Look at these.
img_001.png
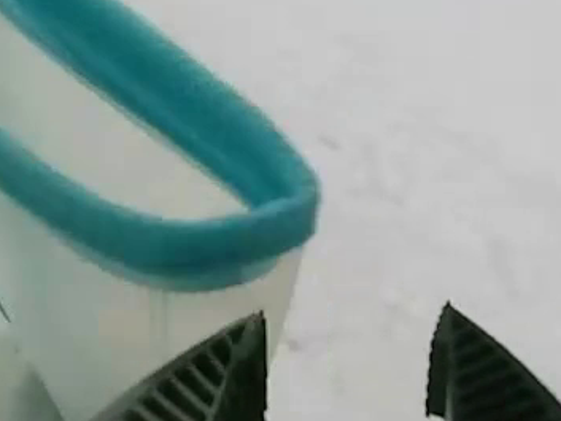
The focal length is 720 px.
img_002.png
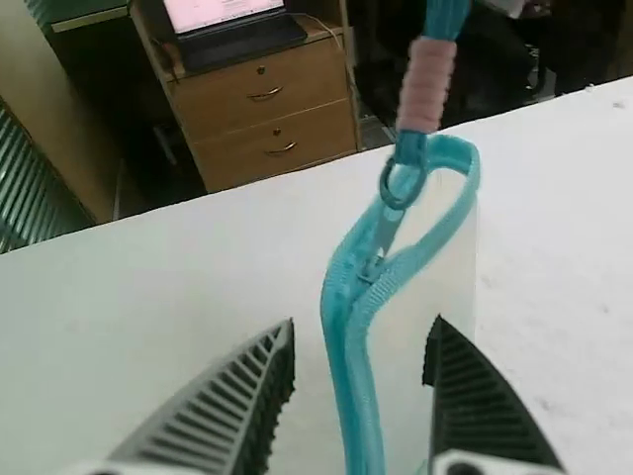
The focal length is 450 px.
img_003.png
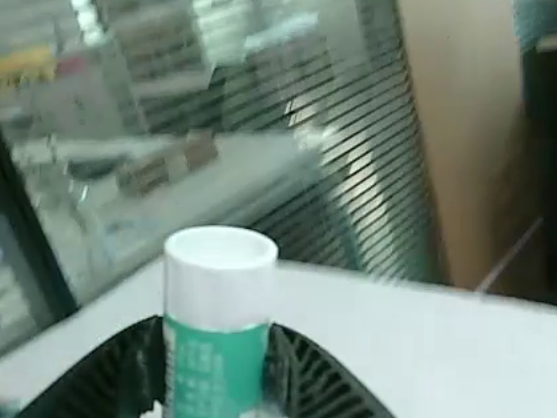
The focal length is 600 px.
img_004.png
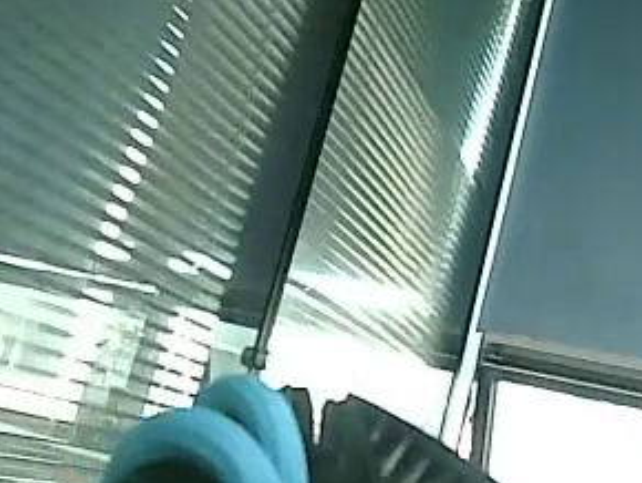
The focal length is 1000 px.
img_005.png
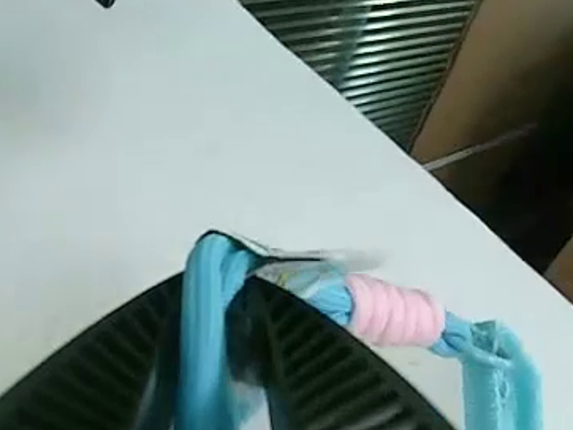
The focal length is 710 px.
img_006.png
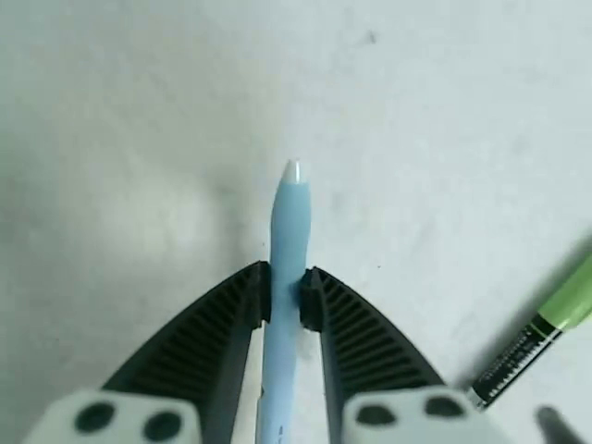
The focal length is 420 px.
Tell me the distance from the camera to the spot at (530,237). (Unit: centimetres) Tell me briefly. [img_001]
It's roughly 32.6 centimeters from the lens.
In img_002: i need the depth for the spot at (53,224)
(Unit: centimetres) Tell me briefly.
Roughly 101.4 centimeters from the viewpoint.
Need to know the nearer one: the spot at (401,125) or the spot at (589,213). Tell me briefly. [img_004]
The spot at (401,125), by the look of it.
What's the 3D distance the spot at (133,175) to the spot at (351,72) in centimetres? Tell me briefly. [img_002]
85.1 centimeters or so.
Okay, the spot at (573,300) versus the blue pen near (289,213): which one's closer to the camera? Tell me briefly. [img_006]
The blue pen near (289,213), I think.
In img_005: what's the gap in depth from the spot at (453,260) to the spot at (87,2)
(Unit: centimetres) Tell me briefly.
Around 10.7 centimeters, I think.
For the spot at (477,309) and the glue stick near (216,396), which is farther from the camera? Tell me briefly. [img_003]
The spot at (477,309), I'd say.
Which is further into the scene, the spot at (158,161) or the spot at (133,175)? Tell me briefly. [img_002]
The spot at (158,161) is more distant.
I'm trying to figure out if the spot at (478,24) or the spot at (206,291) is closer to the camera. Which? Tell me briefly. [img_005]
Closer: the spot at (206,291)
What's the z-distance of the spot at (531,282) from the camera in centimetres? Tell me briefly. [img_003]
Roughly 149.4 centimeters.
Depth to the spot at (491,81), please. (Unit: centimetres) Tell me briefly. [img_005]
Somewhere near 132.2 centimeters.
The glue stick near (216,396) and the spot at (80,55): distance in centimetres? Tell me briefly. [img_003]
It comes to 64.9 centimeters.
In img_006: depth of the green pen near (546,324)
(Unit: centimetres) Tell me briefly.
Depth: 16.4 centimeters.
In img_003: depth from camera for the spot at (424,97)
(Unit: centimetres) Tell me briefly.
That's 113.7 centimeters.
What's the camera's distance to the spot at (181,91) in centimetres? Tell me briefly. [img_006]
Its depth is about 13.8 centimeters.
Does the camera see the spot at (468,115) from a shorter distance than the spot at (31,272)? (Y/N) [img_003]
N
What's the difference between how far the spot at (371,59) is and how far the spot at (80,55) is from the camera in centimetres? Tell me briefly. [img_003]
by 37.3 centimeters
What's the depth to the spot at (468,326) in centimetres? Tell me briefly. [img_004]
214.4 centimeters, roughly.
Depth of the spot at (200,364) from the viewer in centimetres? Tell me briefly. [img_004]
Its depth is about 124.4 centimeters.
